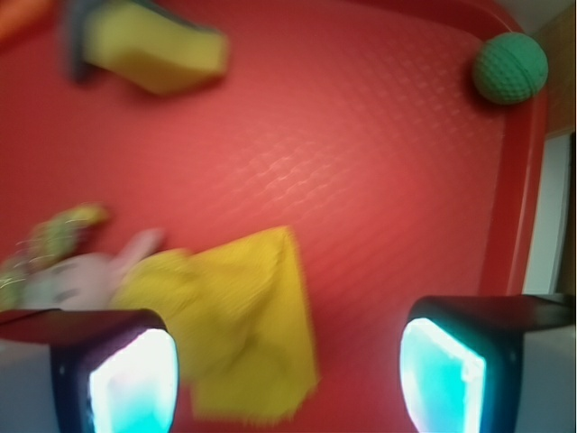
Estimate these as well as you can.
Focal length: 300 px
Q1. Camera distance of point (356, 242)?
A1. around 17.2 cm

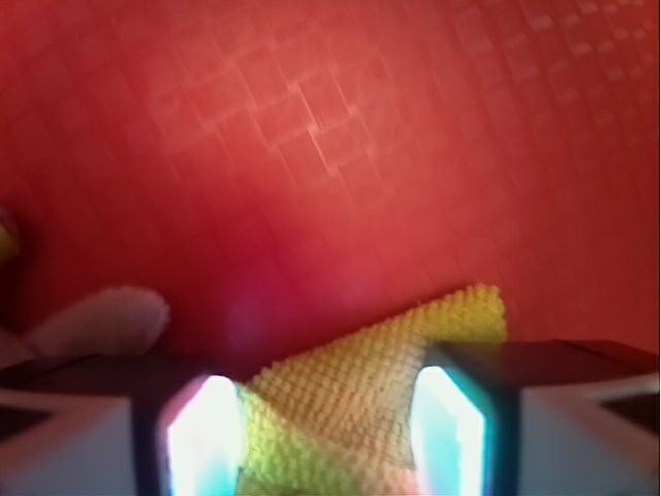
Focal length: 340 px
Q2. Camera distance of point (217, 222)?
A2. around 7.3 cm

